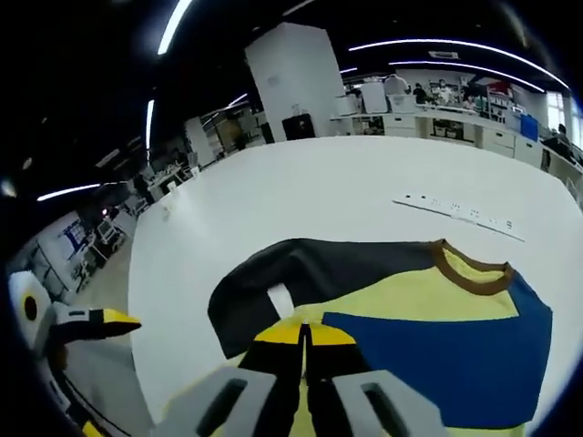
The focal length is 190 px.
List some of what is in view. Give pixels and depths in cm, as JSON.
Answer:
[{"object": "counter", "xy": [301, 191], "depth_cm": 49.7}, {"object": "power strip", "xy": [460, 212], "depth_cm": 26.8}]

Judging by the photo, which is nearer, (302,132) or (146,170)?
(302,132)

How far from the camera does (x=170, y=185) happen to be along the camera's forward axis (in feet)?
3.763

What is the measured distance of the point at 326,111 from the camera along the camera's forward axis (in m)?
2.397

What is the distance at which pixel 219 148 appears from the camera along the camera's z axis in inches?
216.61

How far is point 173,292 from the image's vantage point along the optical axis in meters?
0.306

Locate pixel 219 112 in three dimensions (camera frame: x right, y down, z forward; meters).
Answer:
(-2.633, -3.928, 4.929)

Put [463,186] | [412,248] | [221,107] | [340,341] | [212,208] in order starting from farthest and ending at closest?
[221,107] → [212,208] → [463,186] → [412,248] → [340,341]

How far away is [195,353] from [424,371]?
0.273 metres

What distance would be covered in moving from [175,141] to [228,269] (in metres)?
6.258

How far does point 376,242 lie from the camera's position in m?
0.275

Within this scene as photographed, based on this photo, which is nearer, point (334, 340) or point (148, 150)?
point (334, 340)

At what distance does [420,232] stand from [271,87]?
3.103 metres

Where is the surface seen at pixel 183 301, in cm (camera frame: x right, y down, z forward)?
(-20.8, 12.2, 28.1)

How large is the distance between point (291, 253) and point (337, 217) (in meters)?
0.128

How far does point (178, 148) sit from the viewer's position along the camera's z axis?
15.210 feet

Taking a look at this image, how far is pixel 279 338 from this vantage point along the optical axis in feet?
0.279

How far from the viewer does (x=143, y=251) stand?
513 mm
